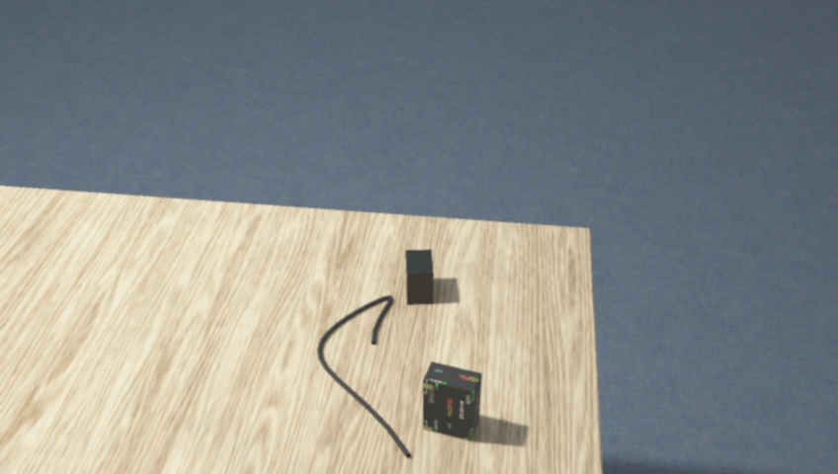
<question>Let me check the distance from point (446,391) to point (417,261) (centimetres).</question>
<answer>24.8</answer>
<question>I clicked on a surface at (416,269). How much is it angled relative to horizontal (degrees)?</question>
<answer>2</answer>
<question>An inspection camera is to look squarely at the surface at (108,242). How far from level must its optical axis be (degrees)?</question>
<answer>90</answer>
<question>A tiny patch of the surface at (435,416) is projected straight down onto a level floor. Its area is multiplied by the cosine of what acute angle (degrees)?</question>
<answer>90</answer>
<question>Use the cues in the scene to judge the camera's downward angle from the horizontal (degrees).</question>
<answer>37</answer>
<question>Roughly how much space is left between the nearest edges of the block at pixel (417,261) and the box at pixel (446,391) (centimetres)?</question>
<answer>18.4</answer>
